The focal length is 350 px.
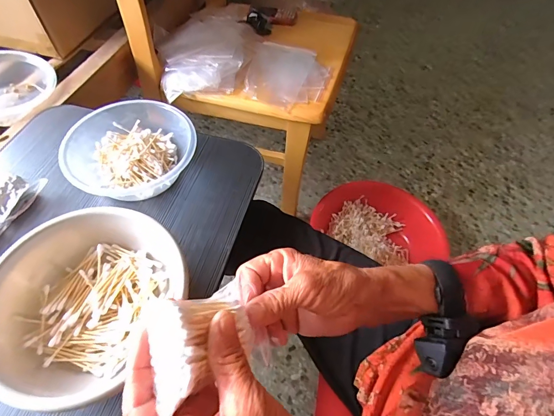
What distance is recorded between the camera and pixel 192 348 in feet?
0.66

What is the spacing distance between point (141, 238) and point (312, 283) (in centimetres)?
21.6

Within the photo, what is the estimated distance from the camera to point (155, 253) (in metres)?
0.39

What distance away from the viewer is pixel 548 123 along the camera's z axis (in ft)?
4.30

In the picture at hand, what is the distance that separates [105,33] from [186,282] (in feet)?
2.30

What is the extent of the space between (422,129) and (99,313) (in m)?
1.25

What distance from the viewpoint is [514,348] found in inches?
10.03

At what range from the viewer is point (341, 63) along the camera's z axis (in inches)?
31.09

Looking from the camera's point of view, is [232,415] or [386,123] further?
[386,123]

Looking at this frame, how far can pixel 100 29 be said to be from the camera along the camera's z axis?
760 mm

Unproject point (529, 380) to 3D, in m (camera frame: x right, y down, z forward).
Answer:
(0.161, 0.110, 0.229)

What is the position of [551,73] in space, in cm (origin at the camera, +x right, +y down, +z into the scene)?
(115.9, -57.1, 153.0)

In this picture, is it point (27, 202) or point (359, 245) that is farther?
point (359, 245)

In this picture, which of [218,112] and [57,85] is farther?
[218,112]

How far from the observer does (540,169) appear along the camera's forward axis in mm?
1208

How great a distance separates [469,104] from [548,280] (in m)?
1.24

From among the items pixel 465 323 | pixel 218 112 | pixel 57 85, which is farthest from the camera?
pixel 218 112

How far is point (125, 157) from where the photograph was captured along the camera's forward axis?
459mm

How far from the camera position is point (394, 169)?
45.72 inches

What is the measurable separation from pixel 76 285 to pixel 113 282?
0.131 feet

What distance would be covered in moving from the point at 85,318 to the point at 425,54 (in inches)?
65.41

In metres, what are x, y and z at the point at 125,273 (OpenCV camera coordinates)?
(-0.170, 0.073, 0.379)

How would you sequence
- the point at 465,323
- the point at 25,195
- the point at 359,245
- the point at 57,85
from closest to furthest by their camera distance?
the point at 465,323, the point at 25,195, the point at 57,85, the point at 359,245
